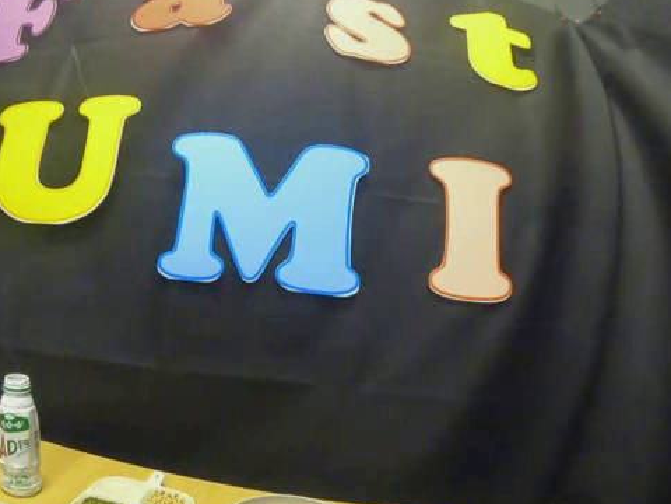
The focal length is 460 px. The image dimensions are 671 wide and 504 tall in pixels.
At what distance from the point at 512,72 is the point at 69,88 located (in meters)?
0.926

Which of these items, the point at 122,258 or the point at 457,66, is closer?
the point at 122,258

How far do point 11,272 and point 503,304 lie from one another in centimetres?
93.4

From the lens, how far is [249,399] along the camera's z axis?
74.8cm

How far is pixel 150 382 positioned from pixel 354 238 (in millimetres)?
466

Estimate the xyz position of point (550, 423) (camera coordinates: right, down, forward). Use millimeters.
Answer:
(434, 334, 756)

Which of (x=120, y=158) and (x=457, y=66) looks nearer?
(x=120, y=158)

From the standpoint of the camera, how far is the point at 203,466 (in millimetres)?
719

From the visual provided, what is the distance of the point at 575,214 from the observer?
824 mm

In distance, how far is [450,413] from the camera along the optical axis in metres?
0.783

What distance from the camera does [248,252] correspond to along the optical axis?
0.780 m

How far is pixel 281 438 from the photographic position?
0.745 meters

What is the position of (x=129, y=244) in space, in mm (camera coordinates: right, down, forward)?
(-359, -26, 755)

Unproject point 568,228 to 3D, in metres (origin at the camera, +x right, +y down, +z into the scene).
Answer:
(0.463, -0.077, 0.825)

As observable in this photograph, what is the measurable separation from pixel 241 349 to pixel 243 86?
56.5 centimetres

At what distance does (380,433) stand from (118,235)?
0.627 m

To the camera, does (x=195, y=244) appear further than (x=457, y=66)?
No

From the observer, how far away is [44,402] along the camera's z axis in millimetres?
693

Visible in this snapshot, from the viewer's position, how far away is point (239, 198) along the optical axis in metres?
0.790

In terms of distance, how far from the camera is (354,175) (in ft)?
2.696

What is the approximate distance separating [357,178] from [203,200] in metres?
0.275
